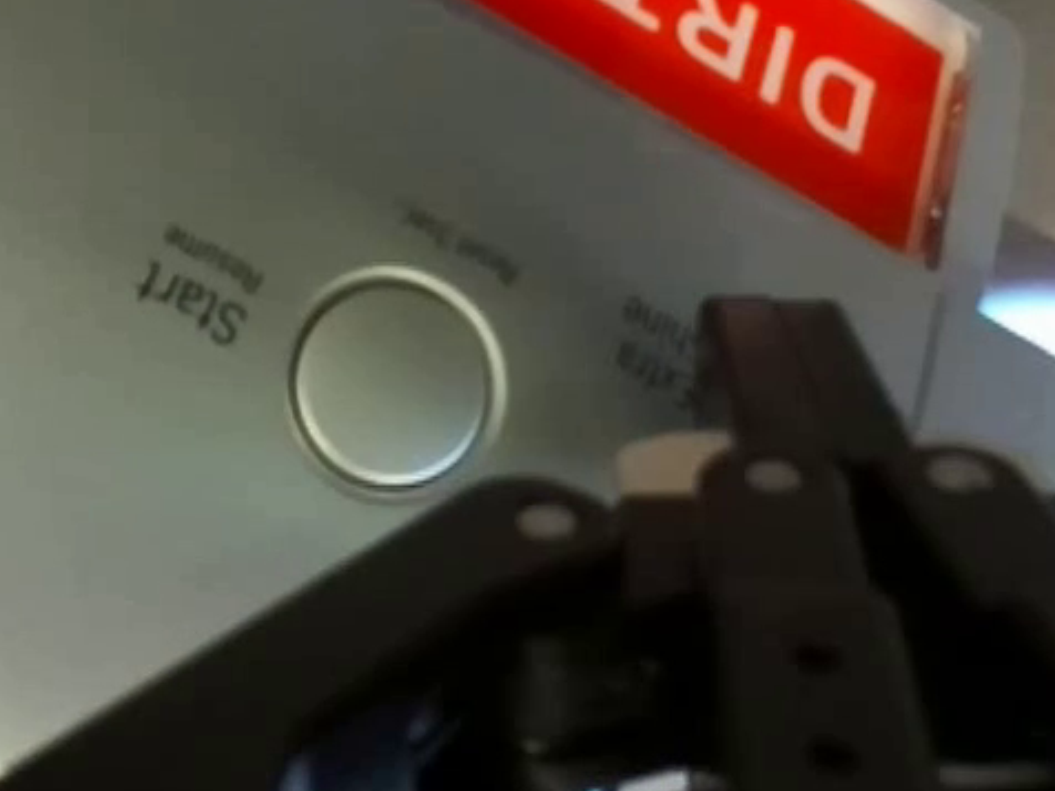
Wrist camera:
Toward the red DIRTY sign: must the round Start button shift left or right in the frame?
Answer:
right
Does the round Start button span less than 4 centimetres in width?
Answer:
yes
To get to the round Start button, does the red DIRTY sign need to travel up or down in the frame?
Answer:
down
